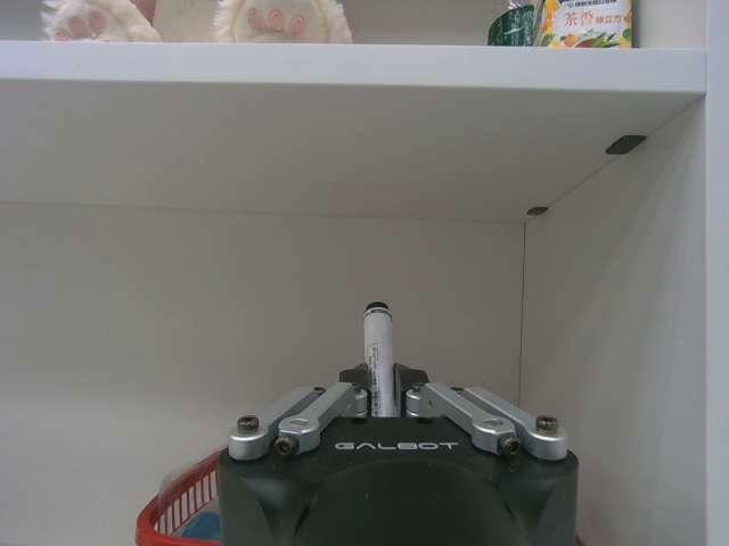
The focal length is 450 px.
Measured from the camera, the surface at column 400, row 263 is 40 cm away.
The segment joining the surface at column 400, row 263 and the surface at column 263, row 24 has a length of 23 cm.
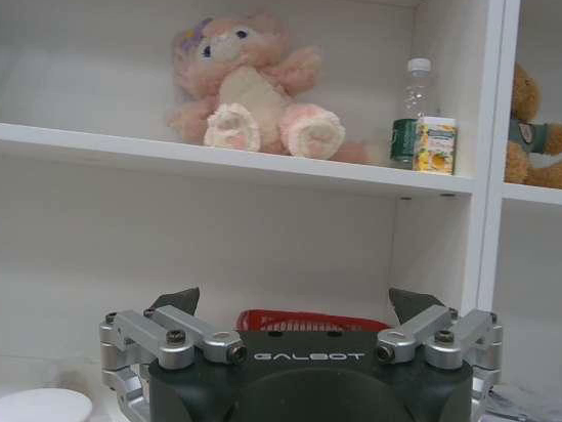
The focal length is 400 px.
Measured from the camera, the mug at column 30, row 417 is 32 cm away.
The segment joining the surface at column 224, row 348 and the mug at column 30, row 417 has a length of 30 cm.
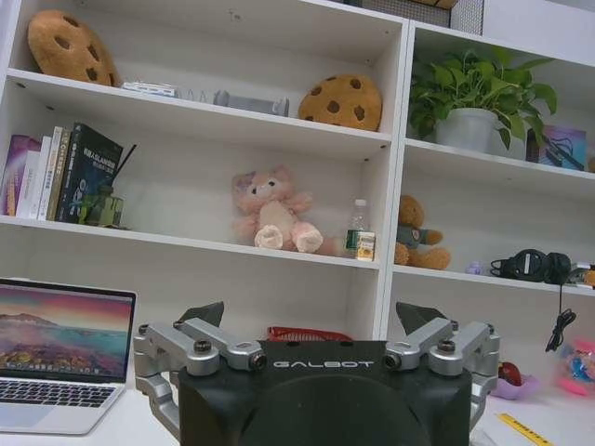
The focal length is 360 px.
Measured from the camera, the laptop at column 56, row 358 is 76 cm away.
The segment joining the laptop at column 56, row 358 and the surface at column 386, row 179 has a length of 88 cm.
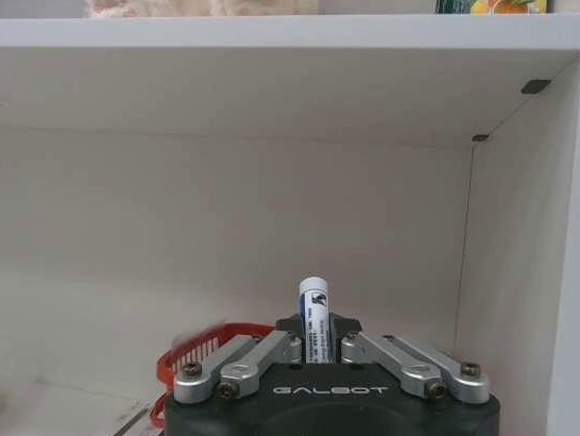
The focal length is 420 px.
Measured from the camera, the surface at column 138, row 163 is 48 cm away.
The segment joining the surface at column 47, row 308 and the surface at column 80, row 354 has a length of 7 cm.
